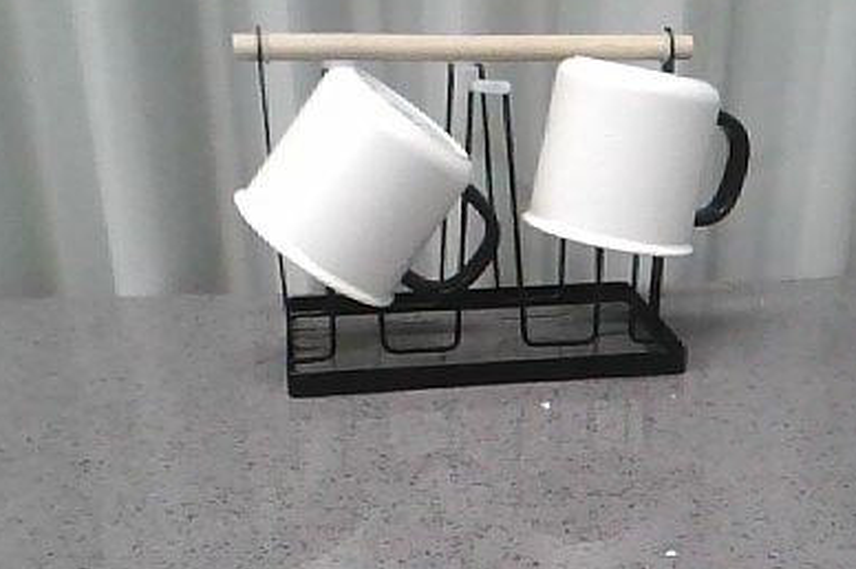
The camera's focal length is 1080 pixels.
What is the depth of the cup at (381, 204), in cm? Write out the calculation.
Physical span ≈ 12.3 cm
Edges: (285, 133), (477, 275)
Span in the image = √((477 − 285)² + (275 − 133)²) = 239 px
Distance = focal length × physical span / span in the image = 1080 × 12.3 / 239 = 55.6 cm
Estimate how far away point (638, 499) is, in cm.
49.7
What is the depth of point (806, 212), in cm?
78.1
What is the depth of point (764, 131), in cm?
75.8
